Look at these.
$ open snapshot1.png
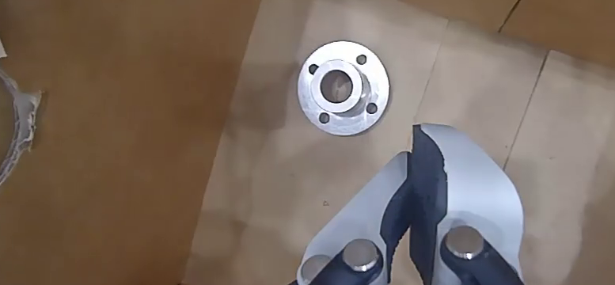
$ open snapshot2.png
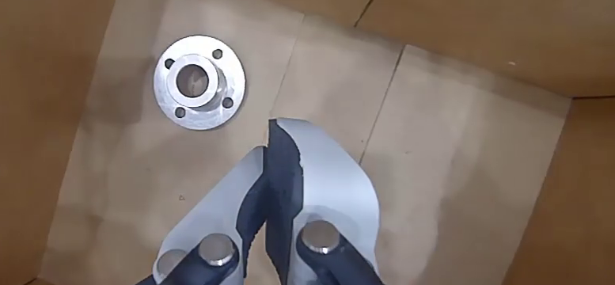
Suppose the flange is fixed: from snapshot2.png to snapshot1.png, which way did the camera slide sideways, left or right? left
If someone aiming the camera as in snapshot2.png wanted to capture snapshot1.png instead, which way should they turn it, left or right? left
